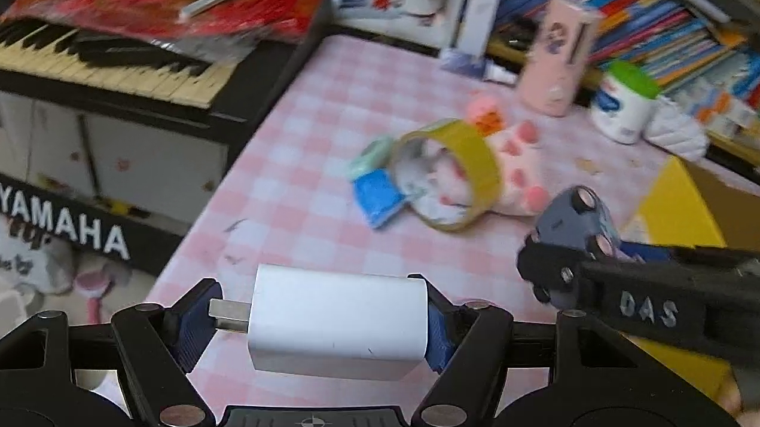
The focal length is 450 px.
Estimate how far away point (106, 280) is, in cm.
109.3
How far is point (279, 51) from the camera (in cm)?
51.8
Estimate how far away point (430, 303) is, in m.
0.119
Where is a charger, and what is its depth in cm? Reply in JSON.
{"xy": [336, 325], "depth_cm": 11.4}
